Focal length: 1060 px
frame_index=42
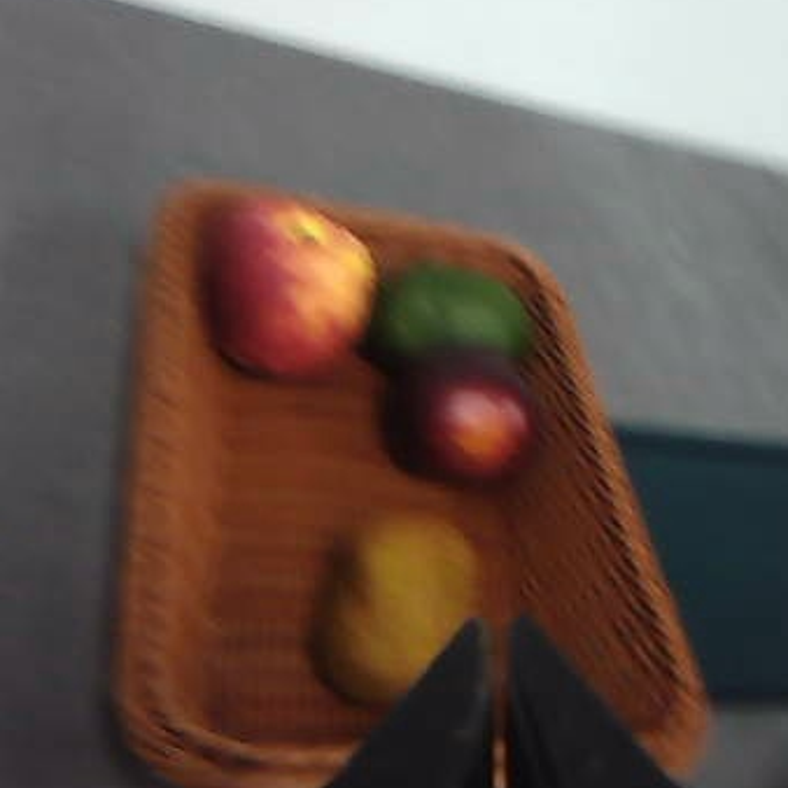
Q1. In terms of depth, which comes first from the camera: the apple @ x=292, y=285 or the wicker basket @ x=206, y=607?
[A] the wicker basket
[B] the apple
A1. [A] the wicker basket

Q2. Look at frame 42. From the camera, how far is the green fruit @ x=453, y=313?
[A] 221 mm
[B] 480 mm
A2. [B] 480 mm

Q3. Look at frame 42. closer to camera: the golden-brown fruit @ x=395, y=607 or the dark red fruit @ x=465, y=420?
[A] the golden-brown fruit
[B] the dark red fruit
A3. [A] the golden-brown fruit

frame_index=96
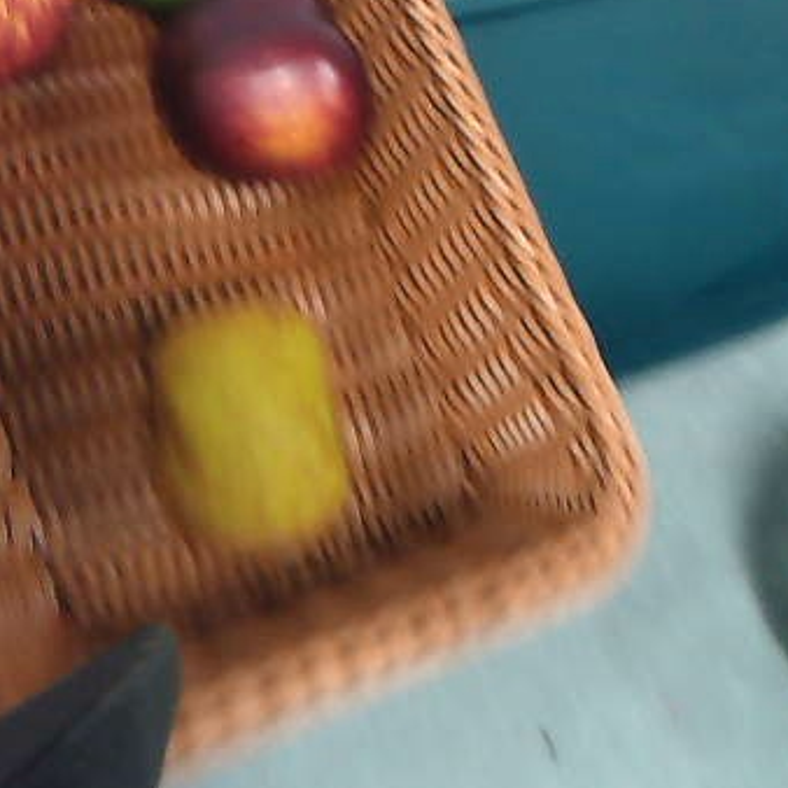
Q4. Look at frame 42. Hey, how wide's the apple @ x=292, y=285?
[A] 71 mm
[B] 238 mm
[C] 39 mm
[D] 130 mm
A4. [A] 71 mm

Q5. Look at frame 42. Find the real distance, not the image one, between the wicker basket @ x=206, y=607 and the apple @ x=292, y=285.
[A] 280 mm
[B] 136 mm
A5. [B] 136 mm

